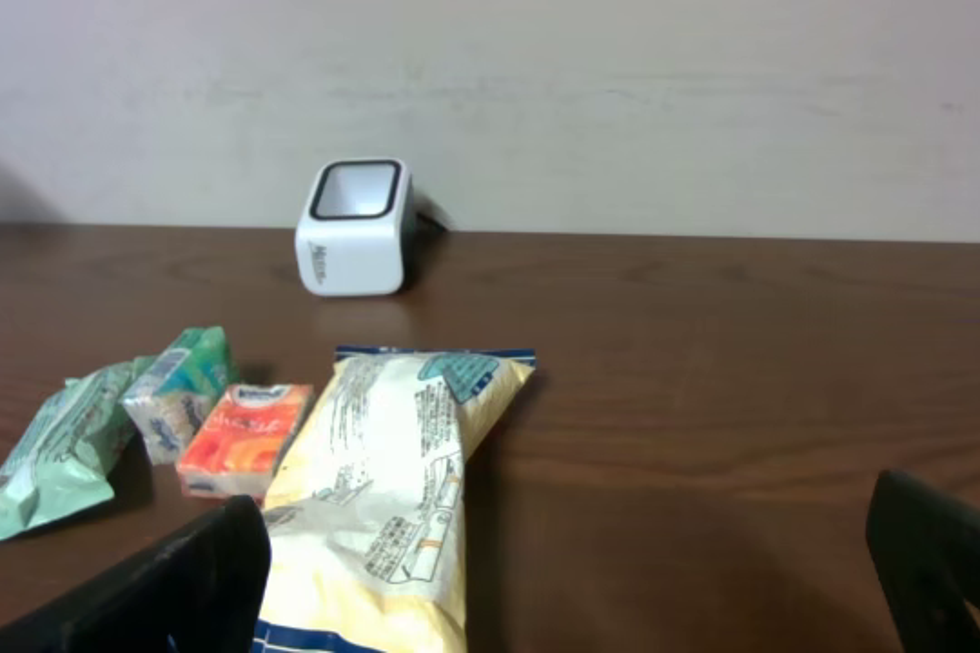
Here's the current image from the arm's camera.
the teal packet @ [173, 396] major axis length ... 2.7 in
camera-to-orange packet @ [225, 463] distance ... 11.9 in
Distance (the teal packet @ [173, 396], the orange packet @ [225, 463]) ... 2.2 in
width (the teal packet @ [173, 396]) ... 1.6 in
